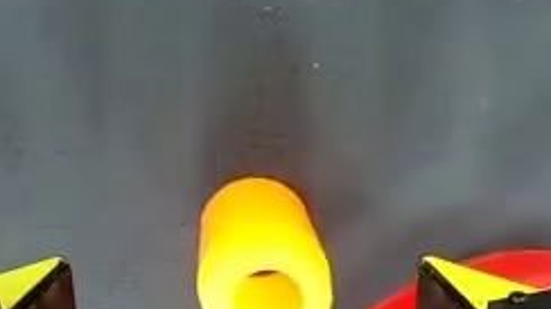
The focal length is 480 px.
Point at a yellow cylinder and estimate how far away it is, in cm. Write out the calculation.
Position in the image: (267, 289)
Edge pixels: (199, 267), (328, 267)
Size in the image = 328 - 199 = 129 px
True size ≈ 2.5 cm
Distance from the camera = focal length · true size / size in the image = 480 · 2.5 / 129 = 9.3 cm
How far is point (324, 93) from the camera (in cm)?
13.9
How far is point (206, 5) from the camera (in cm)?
13.7
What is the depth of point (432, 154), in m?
0.142
